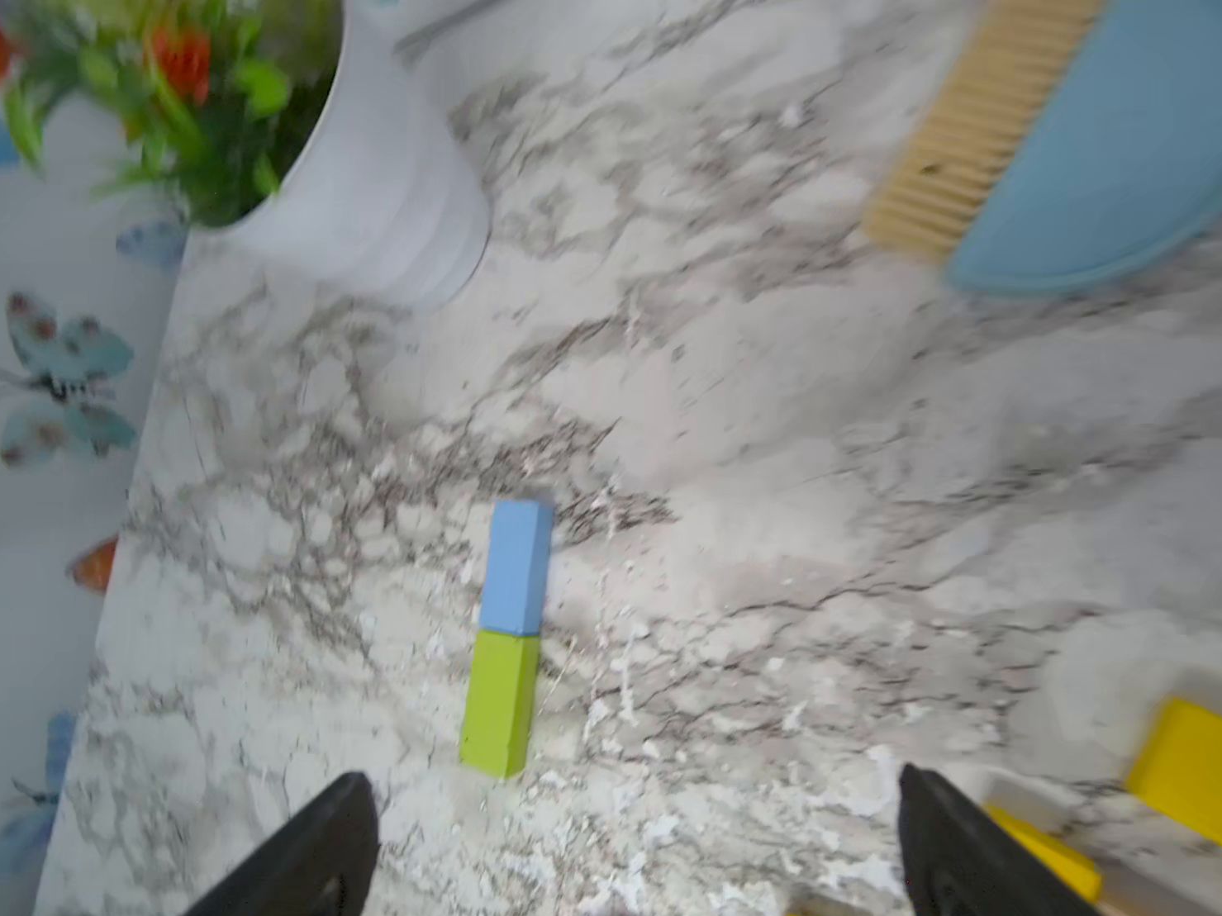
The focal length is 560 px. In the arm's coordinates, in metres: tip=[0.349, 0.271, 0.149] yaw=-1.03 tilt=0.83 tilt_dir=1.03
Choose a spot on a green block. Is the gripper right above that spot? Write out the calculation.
Green block: at (499, 704)
Going straight down, the gripper lands at: (792, 715)
Offset right in the picture ≈ -0.133 m
Offset up in the picture ≈ -0.002 m
Picture right, in the arm's axes = (cos(yaw), sin(yaw)) = (cos(-1.03), sin(-1.03)) = (0.515, -0.857)
Picture up, in the arm's axes = (-sin(yaw), cos(yaw)) = (0.857, 0.515)
Move = offset right × picture right + offset up × picture up = -0.133 × (0.515, -0.857) + (-0.002) × (0.857, 0.515) = (-0.070, 0.113) m
Goal = tip + move = (0.349, 0.271) + (-0.070, 0.113) = (0.279, 0.384) m
Distance to move = √((-0.070)² + 0.113²) = 0.133 m
Lined up (within 0.02 m)? 0.133 ≥ 0.02, so no
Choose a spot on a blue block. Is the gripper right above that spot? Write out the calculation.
Blue block: at (521, 521)
Going straight down, the gripper lands at: (792, 715)
Offset right in the picture ≈ -0.123 m
Offset up in the picture ≈ 0.079 m
Picture right, in the arm's axes = (cos(yaw), sin(yaw)) = (cos(-1.03), sin(-1.03)) = (0.515, -0.857)
Picture up, in the arm's axes = (-sin(yaw), cos(yaw)) = (0.857, 0.515)
Move = offset right × picture right + offset up × picture up = -0.123 × (0.515, -0.857) + 0.079 × (0.857, 0.515) = (0.004, 0.146) m
Goal = tip + move = (0.349, 0.271) + (0.004, 0.146) = (0.353, 0.417) m
Distance to move = √(0.004² + 0.146²) = 0.146 m
Lined up (within 0.02 m)? 0.146 ≥ 0.02, so no
